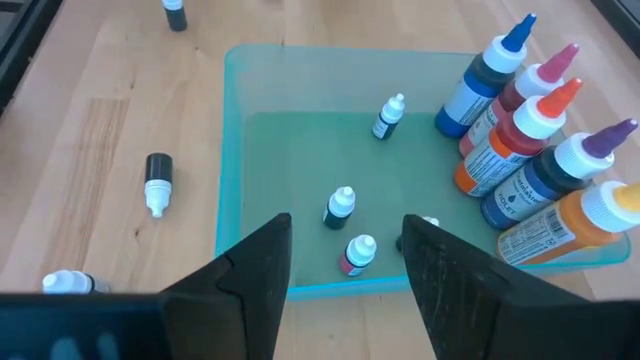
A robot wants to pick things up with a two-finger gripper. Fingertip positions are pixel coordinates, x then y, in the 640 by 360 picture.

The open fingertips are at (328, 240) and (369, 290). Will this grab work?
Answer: Yes

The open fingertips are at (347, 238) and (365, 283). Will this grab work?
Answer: Yes

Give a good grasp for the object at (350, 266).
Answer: [[331, 243], [375, 279]]

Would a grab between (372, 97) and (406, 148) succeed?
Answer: No

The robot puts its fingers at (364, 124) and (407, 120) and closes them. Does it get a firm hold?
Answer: Yes

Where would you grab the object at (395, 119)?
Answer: [[366, 114], [406, 132]]

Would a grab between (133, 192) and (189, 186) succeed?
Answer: Yes

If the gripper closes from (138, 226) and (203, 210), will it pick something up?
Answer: No

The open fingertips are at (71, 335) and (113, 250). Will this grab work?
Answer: Yes

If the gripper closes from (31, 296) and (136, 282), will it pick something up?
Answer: Yes

